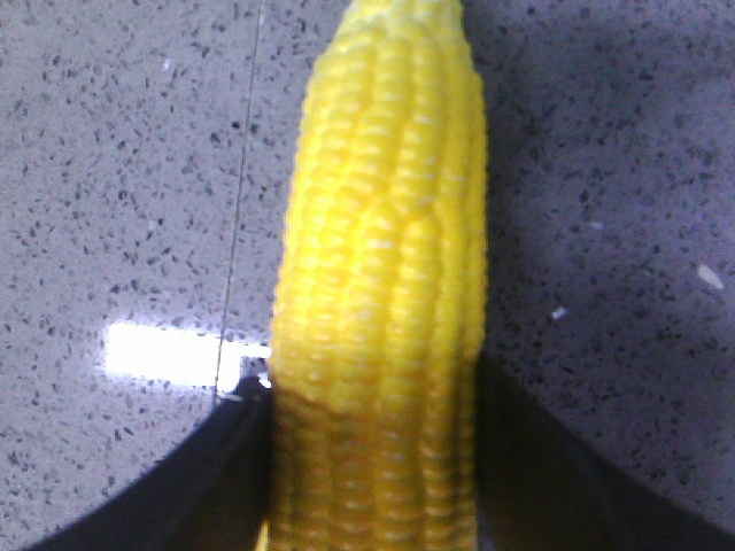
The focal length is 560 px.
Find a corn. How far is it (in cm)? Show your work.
Location: (379, 310)
Endpoints: (280, 272), (485, 280)
Size in pixels = sqrt((485 - 280)**2 + (280 - 272)**2) = 205 px
Real size ~ 4.2 cm
Depth = focal length * real size / size in pixels = 560 * 4.2 / 205 = 11.5 cm
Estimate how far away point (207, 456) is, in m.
0.083
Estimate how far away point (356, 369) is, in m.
0.106
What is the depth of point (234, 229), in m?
0.155
